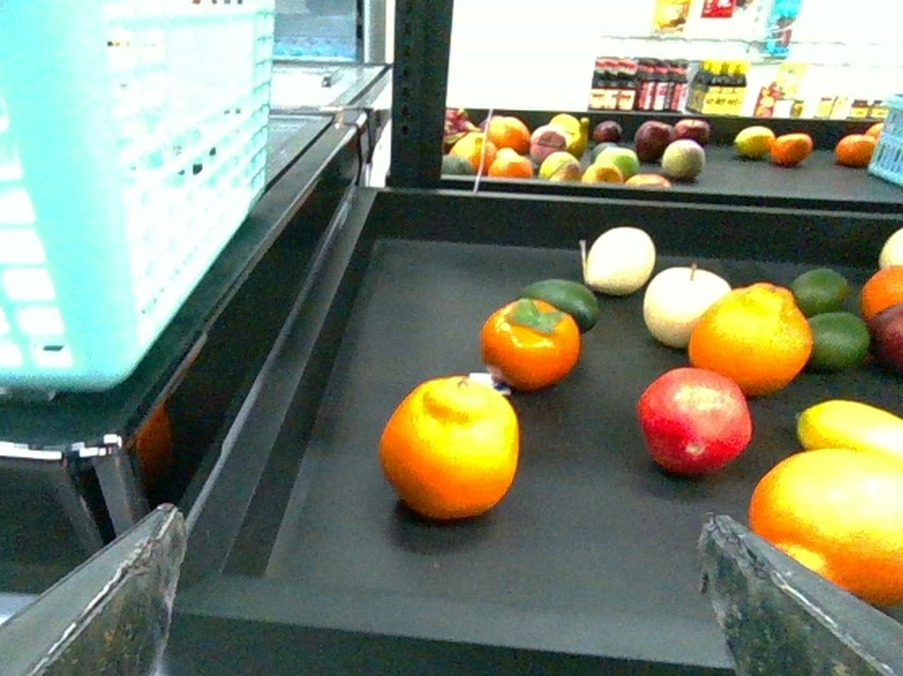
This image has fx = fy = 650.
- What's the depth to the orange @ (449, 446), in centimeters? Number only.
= 42.8
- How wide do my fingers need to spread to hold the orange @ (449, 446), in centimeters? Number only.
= 10.0
